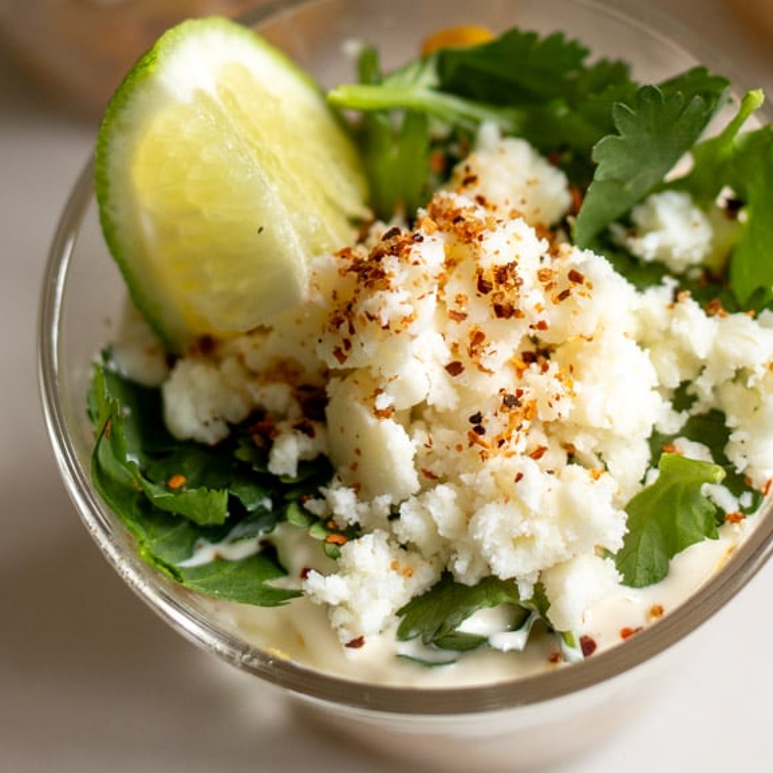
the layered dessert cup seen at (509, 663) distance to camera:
0.28 m
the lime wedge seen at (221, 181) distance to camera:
0.29 m
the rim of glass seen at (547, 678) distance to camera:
0.28 m
